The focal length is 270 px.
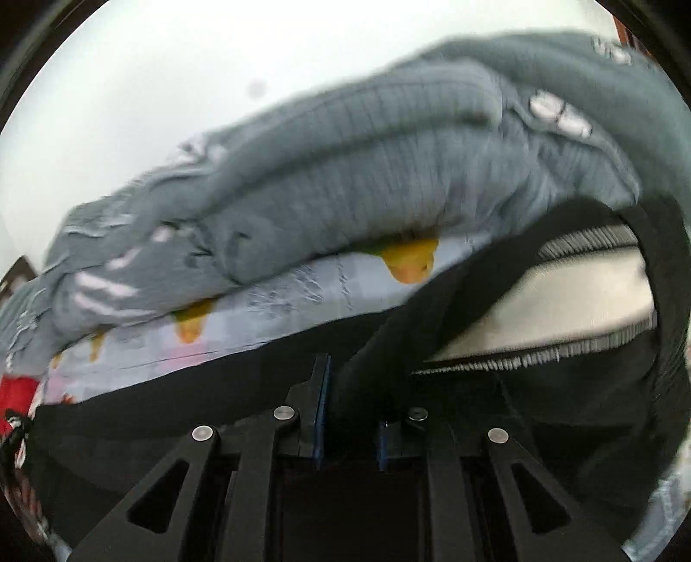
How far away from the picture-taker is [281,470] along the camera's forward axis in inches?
2.41

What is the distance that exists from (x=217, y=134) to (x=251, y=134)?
0.308 ft

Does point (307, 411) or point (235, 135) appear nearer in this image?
point (307, 411)

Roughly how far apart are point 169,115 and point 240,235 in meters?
0.42

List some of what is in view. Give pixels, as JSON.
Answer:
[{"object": "pants", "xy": [539, 410]}]

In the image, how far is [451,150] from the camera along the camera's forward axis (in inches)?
6.46

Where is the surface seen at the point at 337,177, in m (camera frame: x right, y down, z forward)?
(-0.009, -0.084, 0.180)

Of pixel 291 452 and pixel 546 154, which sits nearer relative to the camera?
pixel 291 452

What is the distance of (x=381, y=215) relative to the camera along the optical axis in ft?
0.65

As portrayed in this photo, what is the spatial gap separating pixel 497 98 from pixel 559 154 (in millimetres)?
85

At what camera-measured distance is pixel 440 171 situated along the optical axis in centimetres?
17.4

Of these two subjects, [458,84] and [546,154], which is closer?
[458,84]

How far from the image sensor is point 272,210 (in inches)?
7.55

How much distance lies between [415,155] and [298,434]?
0.598 feet

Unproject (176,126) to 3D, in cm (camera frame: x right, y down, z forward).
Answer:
(-33.5, -32.5, 35.8)

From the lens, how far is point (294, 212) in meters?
0.19

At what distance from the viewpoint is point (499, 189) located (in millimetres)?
179

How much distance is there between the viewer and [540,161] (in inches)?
6.87
